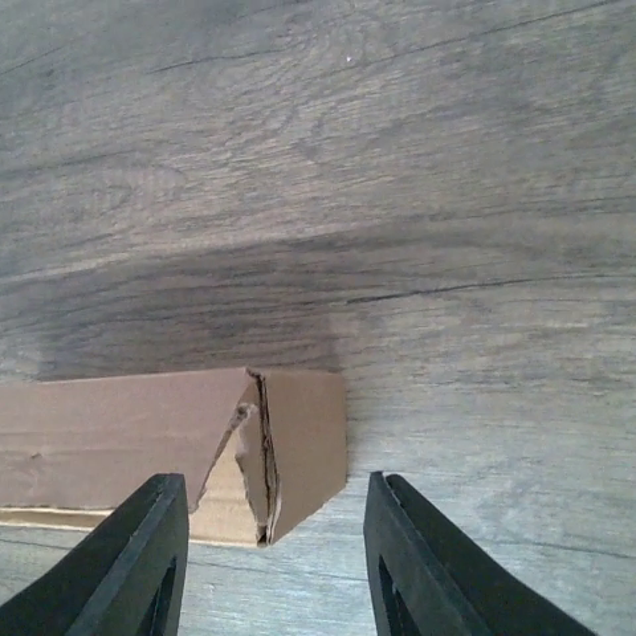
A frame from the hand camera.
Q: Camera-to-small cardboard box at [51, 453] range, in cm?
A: about 15.0 cm
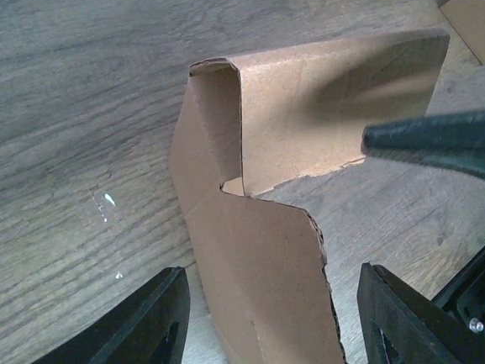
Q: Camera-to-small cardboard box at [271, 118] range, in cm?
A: about 10.5 cm
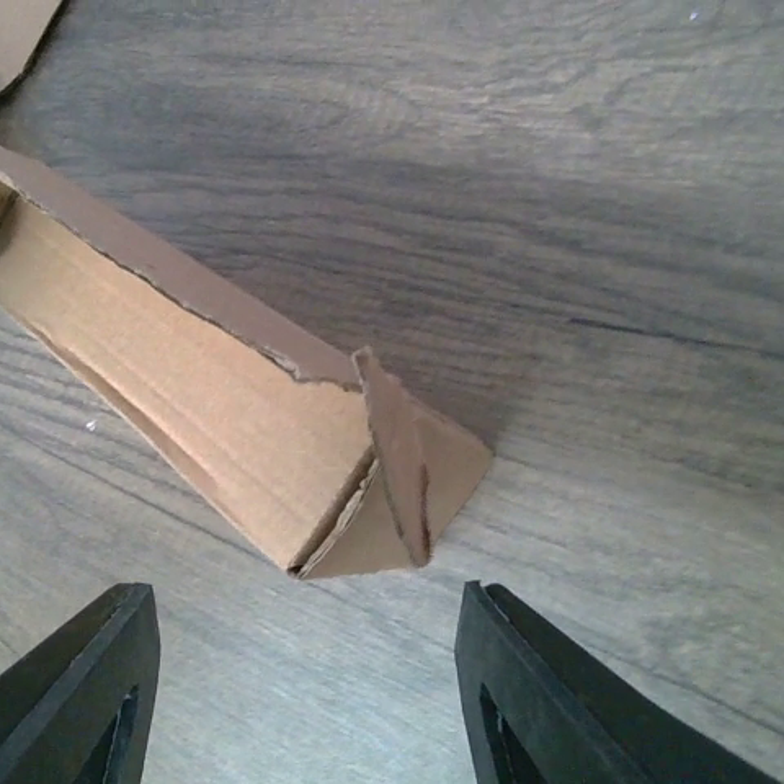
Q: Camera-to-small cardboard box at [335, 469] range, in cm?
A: about 14.7 cm
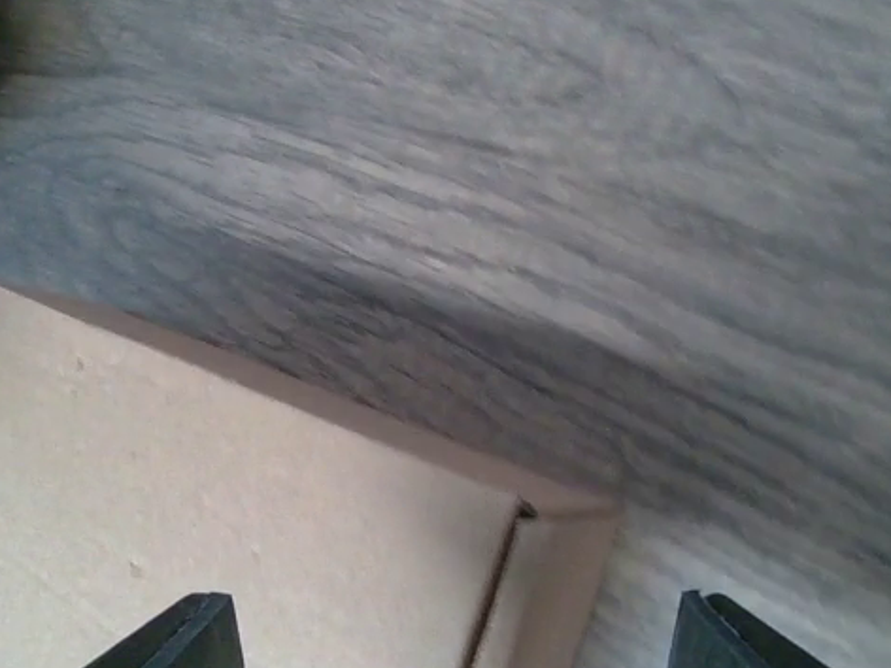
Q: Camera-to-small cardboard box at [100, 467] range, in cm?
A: about 16.7 cm
